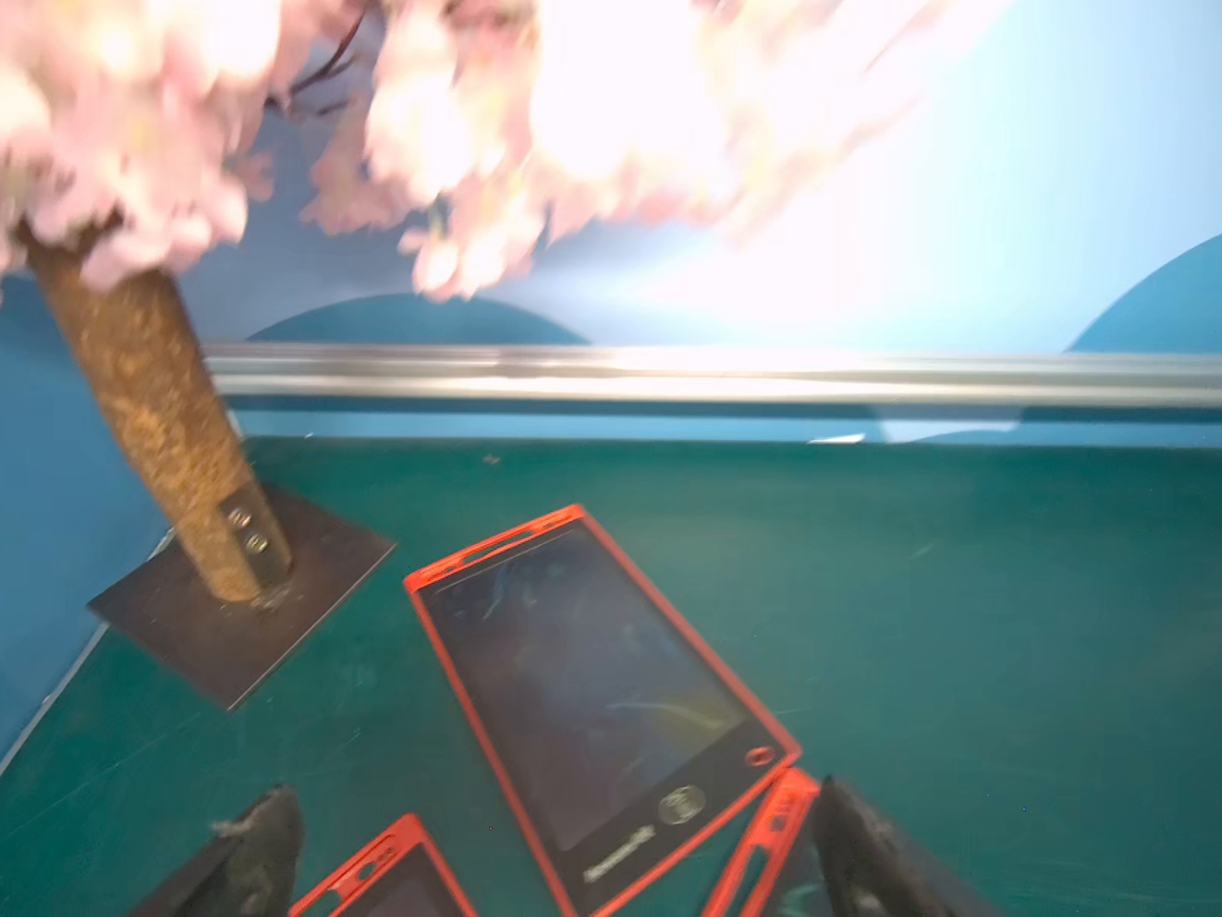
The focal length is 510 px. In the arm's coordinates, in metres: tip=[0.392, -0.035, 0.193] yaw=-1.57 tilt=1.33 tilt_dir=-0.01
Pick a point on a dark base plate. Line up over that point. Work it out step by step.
Dark base plate: at (230, 618)
Spot straight below the gripper: below the picture
Error right in the picture ~ -0.202 m
Error up in the picture ~ 0.158 m
Picture right, in the arm's axes = (cos(yaw), sin(yaw)) = (cos(-1.57), sin(-1.57)) = (0.001, -1.000)
Picture up, in the arm's axes = (-sin(yaw), cos(yaw)) = (1.000, 0.001)
Move = error right * picture right + error up * picture up = -0.202 * (0.001, -1.000) + 0.158 * (1.000, 0.001) = (0.158, 0.202) m
Goal = tip + move = (0.392, -0.035) + (0.158, 0.202) = (0.550, 0.167) m
Length of the move = sqrt(0.158**2 + 0.202**2) = 0.256 m
Already lined up (within 0.02 m)? 0.256 >= 0.02, so no
